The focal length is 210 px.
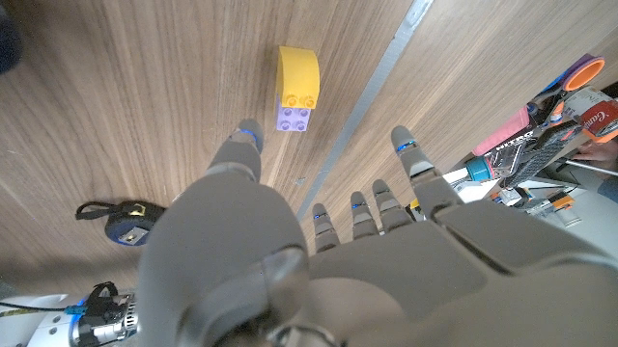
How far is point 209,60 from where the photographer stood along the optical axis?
184 millimetres

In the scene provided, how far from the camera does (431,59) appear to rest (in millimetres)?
232

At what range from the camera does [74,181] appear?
24.5 cm

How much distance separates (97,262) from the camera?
1.270 feet

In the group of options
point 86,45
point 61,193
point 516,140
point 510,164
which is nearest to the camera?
point 86,45

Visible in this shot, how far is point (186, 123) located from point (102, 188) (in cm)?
14.5

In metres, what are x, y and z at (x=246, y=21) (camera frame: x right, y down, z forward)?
(-0.050, -0.118, 0.169)

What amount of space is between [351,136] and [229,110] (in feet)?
0.517

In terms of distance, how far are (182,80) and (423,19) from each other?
0.226 m

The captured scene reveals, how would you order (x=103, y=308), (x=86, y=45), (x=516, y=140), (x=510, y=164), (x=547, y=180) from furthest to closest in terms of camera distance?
(x=547, y=180) > (x=510, y=164) > (x=516, y=140) > (x=103, y=308) > (x=86, y=45)

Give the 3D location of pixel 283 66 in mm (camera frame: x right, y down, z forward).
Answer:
(-22, -88, 175)

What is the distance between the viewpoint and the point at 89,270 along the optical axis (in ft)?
1.317

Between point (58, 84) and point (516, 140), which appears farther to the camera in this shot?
point (516, 140)

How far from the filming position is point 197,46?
0.175 metres

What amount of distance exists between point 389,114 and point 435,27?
92 mm

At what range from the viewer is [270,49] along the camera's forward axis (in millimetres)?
189

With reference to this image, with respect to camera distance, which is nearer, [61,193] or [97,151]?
[97,151]

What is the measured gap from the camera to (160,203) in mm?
306

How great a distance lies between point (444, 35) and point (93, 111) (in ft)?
1.118

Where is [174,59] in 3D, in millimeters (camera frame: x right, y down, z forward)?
(-112, -95, 177)

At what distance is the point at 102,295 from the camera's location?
0.315 meters

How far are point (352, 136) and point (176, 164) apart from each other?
0.227 m

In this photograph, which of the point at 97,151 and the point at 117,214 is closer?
the point at 97,151
